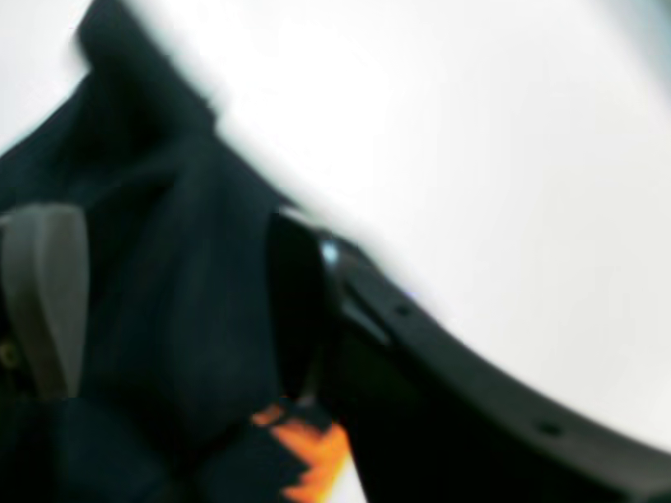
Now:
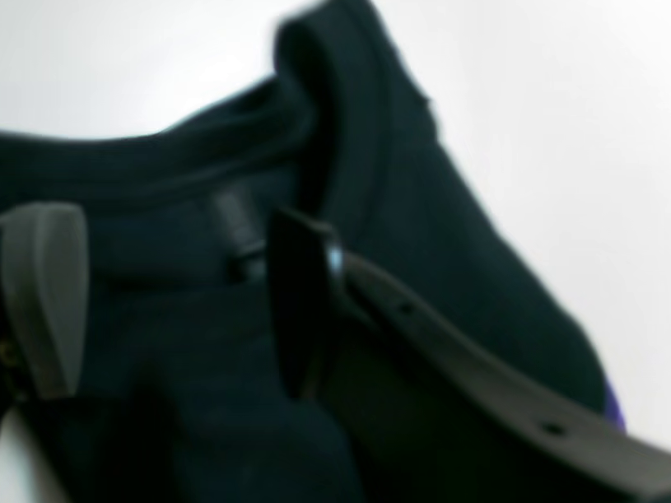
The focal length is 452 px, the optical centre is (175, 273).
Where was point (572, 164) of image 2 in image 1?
[360, 97]
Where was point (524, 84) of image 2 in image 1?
[300, 40]
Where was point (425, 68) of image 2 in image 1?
[205, 50]
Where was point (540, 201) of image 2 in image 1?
[340, 136]
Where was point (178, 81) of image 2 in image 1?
out of view
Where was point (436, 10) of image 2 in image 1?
out of view
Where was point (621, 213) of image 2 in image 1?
[416, 127]
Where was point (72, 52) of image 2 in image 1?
out of view
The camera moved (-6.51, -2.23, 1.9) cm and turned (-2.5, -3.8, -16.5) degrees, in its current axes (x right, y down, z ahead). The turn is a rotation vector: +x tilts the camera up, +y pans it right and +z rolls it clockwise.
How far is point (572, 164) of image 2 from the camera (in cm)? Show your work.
In image 1: (360, 97)
Lens distortion: small
Without the rotation = (360, 97) rotated by (2.5, 3.8, 16.5) degrees = (447, 135)
Disparity in x = 447 - 572 = -125 px
Pixels from centre = 447 - 175 = 272 px
Depth = (focal length · move right - pixels from centre · move ahead) / disparity = (452 · (-6.51) - 272 · 1.9) / (-125) = (-2942.52 - 516.8) / (-125) = -3459.32 / (-125) = 27.7 cm
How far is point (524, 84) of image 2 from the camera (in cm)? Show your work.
In image 1: (300, 40)
Lens distortion: small
Without the rotation = (300, 40) rotated by (2.5, 3.8, 16.5) degrees = (403, 60)
Disparity in x = 403 - 524 = -121 px
Pixels from centre = 403 - 175 = 228 px
Depth = (focal length · move right - pixels from centre · move ahead) / disparity = (452 · (-6.51) - 228 · 1.9) / (-121) = (-2942.52 - 433.2) / (-121) = -3375.72 / (-121) = 27.9 cm
